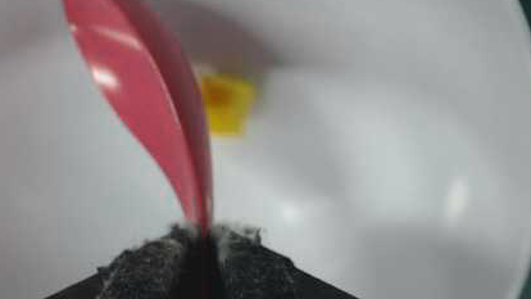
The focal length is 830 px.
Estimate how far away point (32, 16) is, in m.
0.21
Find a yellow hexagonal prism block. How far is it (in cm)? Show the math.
Position in the image: (225, 102)
Edges: (227, 75), (233, 135)
Apparent size = sqrt((233 - 227)**2 + (135 - 75)**2) = 60 px
Physical size ~ 1.6 cm
Distance from the camera = focal length * physical size / apparent size = 830 * 1.6 / 60 = 22.1 cm
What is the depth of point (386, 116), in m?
0.21
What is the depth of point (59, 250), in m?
0.23
